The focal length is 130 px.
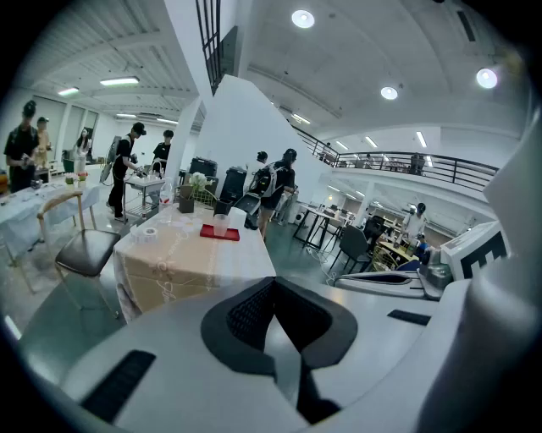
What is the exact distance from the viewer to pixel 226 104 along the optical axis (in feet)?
8.752

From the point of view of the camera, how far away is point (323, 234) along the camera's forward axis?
8.206 feet

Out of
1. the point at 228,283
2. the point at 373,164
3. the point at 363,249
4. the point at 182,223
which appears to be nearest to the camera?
the point at 228,283

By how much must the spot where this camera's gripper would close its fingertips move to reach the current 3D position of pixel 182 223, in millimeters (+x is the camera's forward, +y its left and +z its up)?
(483, 480, 8)

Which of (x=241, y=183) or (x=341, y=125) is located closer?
(x=241, y=183)

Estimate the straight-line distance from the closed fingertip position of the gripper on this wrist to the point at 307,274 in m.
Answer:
1.820

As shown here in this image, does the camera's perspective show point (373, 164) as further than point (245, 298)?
Yes

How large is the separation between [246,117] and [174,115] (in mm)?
2661

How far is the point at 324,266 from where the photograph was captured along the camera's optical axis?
1.987 m

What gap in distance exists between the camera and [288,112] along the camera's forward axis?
463.8cm

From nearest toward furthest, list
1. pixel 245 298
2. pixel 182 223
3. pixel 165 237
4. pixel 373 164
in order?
pixel 245 298 < pixel 165 237 < pixel 182 223 < pixel 373 164

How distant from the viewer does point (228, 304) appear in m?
0.061

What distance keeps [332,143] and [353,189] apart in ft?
7.617

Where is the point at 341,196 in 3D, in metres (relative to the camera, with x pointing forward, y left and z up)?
(5.110, -3.022, 0.810)

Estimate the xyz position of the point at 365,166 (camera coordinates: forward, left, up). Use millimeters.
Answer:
(4320, -3788, 1998)

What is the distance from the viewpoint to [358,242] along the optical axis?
1500 mm

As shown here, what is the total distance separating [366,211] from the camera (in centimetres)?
401.1

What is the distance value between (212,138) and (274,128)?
69.23 inches

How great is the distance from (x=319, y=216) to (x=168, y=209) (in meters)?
2.355

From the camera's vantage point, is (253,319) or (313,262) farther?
(313,262)

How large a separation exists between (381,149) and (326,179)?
103.46 inches

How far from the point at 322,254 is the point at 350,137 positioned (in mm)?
5032

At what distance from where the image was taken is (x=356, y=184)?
4.625 meters

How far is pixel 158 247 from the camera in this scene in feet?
1.233

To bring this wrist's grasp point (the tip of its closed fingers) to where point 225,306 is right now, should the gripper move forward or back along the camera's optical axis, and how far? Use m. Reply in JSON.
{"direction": "back", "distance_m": 0.051}

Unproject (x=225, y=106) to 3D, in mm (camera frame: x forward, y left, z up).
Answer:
(2685, 1234, 2895)

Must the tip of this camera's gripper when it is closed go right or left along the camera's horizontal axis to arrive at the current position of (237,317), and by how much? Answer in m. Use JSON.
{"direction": "left", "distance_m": 0.028}
